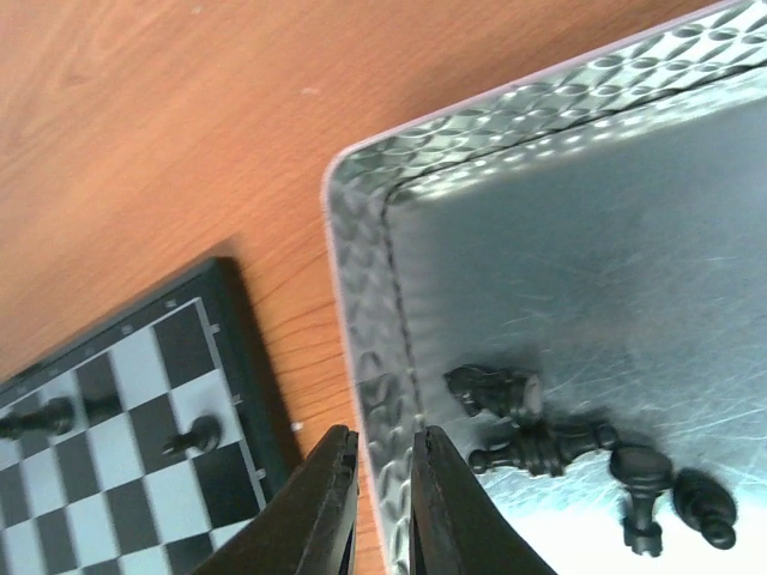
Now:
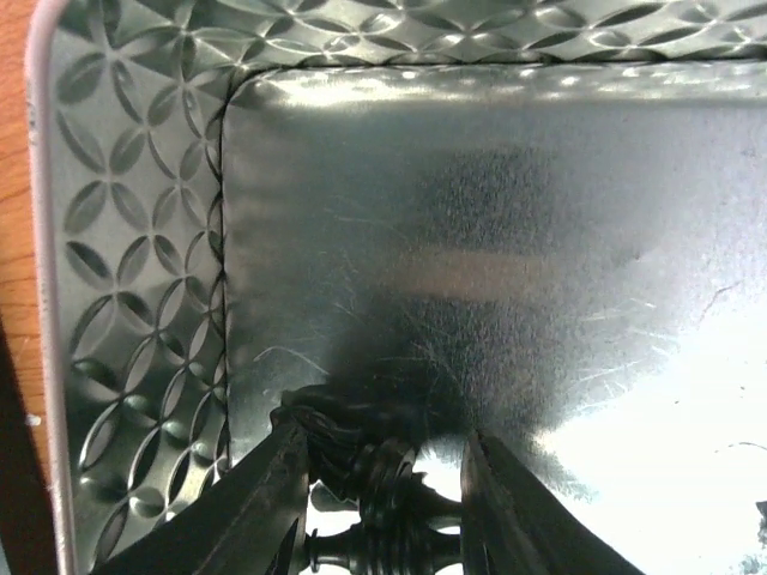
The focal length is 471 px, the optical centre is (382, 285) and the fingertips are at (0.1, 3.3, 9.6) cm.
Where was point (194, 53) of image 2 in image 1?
[373, 180]
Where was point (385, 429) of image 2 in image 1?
[517, 368]
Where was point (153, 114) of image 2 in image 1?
[359, 213]
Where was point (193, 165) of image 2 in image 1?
[378, 238]
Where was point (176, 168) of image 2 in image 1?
[371, 239]
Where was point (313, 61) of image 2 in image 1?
[428, 170]
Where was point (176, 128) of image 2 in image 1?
[368, 219]
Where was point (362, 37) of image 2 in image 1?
[451, 150]
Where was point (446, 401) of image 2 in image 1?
[551, 339]
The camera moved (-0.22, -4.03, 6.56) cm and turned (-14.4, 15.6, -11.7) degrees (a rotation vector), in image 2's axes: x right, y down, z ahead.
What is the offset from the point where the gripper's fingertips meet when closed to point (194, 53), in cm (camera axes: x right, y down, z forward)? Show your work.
Same point in image 1: (373, 180)
Lens distortion: small
Without the rotation = (373, 180) rotated by (14.4, -15.6, 11.7) degrees = (272, 25)
Shift in x = 272 - 194 = 78 px
Pixels from centre = 272 - 382 = -110 px
Depth = (focal length * move right - pixels from centre * move ahead) / shift = (471 * (-0.22) - (-110) * 6.56) / 78 = (-103.62 - (-721.6)) / 78 = 617.98 / 78 = 7.9 cm
Right of the camera = (x - centre x) * depth / focal length = (194 - 382) * 7.9 / 471 = -3.2 cm
Down from the camera = (y - centre y) * depth / focal length = (53 - 285) * 7.9 / 471 = -3.9 cm
From the fingertips = (right, down, depth) - fingertips = (-3.2, -3.9, 7.9) - (0.1, 3.3, 9.6) = (-3.3, -7.2, -1.7) cm
Between the fingers? no
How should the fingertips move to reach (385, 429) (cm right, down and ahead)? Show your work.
Same point in image 1: (517, 368)
Lens distortion: small
Without the rotation = (517, 368) rotated by (14.4, -15.6, 11.7) degrees = (378, 260)
Shift in y = 260 - 429 = -169 px
Pixels from centre = 260 - 285 = -25 px
Depth = (focal length * move down - pixels from centre * move ahead) / shift = (471 * (-4.03) - (-25) * 6.56) / (-169) = (-1898.13 - (-164)) / (-169) = -1734.13 / (-169) = 10.3 cm
Right of the camera = (x - centre x) * depth / focal length = (385 - 382) * 10.3 / 471 = 0.1 cm
Down from the camera = (y - centre y) * depth / focal length = (429 - 285) * 10.3 / 471 = 3.1 cm
From the fingertips = (right, down, depth) - fingertips = (0.1, 3.1, 10.3) - (0.1, 3.3, 9.6) = (0.0, -0.2, 0.7) cm
Between the fingers? maybe
